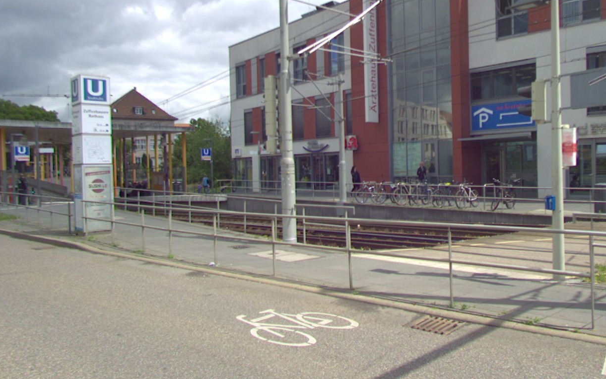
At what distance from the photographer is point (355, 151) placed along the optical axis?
29.7m

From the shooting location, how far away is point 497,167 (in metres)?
26.7

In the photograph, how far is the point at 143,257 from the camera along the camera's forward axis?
33.2 feet

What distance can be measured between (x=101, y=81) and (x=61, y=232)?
15.2 ft

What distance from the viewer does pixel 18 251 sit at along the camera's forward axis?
39.4ft

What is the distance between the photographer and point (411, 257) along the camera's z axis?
32.5 feet

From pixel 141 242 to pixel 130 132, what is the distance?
26626 millimetres

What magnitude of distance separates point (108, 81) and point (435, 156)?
58.0 ft

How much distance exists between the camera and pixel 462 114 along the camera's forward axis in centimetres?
2458

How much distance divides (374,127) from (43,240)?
19.7m

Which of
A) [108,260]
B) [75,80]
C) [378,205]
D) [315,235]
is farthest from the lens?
[378,205]

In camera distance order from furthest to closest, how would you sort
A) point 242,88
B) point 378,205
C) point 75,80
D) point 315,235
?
point 242,88
point 378,205
point 315,235
point 75,80

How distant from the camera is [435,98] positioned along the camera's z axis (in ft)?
84.8

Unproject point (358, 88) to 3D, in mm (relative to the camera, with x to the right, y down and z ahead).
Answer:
(3396, -5971, 29757)

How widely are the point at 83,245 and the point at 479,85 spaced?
20330 millimetres

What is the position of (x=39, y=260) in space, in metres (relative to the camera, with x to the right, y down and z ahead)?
(-5.22, 1.37, 10.34)

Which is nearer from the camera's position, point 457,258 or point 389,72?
point 457,258

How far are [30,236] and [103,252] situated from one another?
480 cm

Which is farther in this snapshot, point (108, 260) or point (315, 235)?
point (315, 235)

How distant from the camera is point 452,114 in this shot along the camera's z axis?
24.8 m

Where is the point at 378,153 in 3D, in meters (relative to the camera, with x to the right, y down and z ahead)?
(4.48, -2.05, 28.82)

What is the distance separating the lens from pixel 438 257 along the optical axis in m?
9.75

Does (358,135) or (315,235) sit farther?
(358,135)
